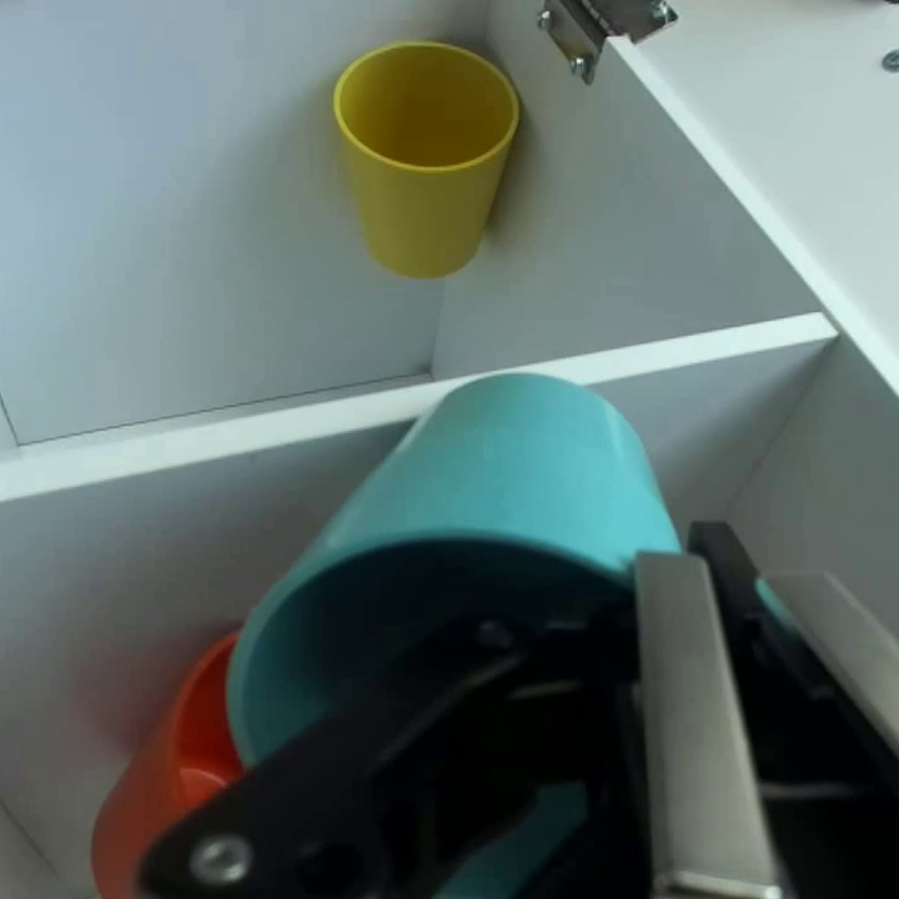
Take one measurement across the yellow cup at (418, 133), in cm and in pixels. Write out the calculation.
Actual size ≈ 10.1 cm
Endpoints: (377, 261), (447, 46)
Apparent size = √((447 - 377)² + (261 - 46)²) = 226 px
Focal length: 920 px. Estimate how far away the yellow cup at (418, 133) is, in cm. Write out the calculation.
Depth = focal length × actual size / apparent size = 920 × 10.1 / 226 = 41.1 cm
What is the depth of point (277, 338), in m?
0.512
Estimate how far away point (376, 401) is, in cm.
20.9
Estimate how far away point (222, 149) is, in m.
0.409
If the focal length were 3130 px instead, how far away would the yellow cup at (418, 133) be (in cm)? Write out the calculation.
Depth = focal length × actual size / apparent size = 3130 × 10.1 / 226 = 139.9 cm
